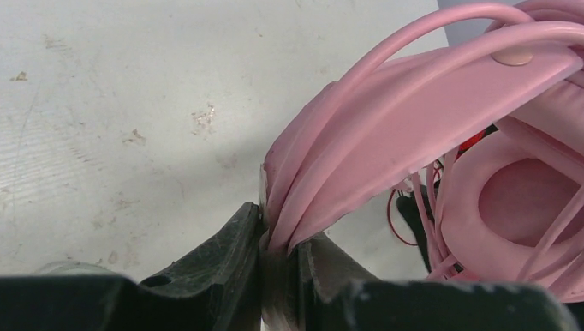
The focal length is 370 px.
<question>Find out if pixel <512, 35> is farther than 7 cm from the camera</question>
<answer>yes</answer>
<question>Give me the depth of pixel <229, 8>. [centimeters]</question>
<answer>roughly 40.4 cm</answer>
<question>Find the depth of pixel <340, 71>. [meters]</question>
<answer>roughly 0.499 m</answer>
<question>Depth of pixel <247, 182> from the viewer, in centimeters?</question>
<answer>roughly 39.8 cm</answer>
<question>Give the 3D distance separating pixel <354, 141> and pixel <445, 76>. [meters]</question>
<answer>roughly 0.032 m</answer>
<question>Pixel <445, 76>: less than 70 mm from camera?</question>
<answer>no</answer>
